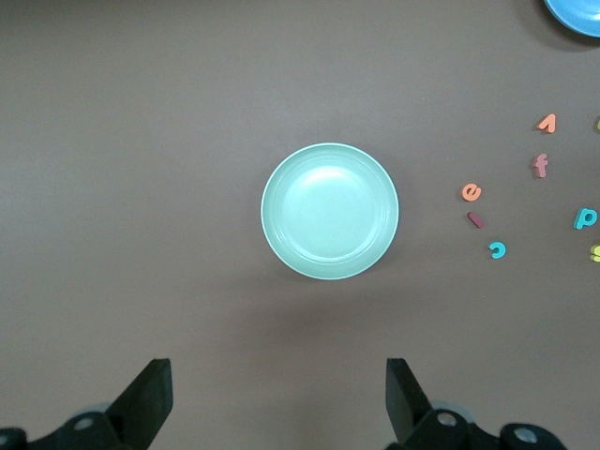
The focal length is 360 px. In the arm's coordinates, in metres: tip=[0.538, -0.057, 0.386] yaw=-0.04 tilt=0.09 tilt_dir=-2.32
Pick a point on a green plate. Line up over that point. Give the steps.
Green plate: at (277, 234)
Going straight down, the gripper lands at: (311, 229)
Gap right in the picture ≈ -0.051 m
Gap up in the picture ≈ -0.006 m
Picture right, in the arm's axes = (cos(yaw), sin(yaw)) = (cos(-0.04), sin(-0.04)) = (0.999, -0.040)
Picture up, in the arm's axes = (-sin(yaw), cos(yaw)) = (0.040, 0.999)
Move = gap right * picture right + gap up * picture up = -0.051 * (0.999, -0.040) + (-0.006) * (0.040, 0.999) = (-0.051, -0.004) m
Goal = tip + move = (0.538, -0.057) + (-0.051, -0.004) = (0.487, -0.061) m
Distance to move = sqrt((-0.051)^2 + (-0.004)^2) = 0.051 m
Lined up already (within 0.02 m)? 0.051 >= 0.02, so no
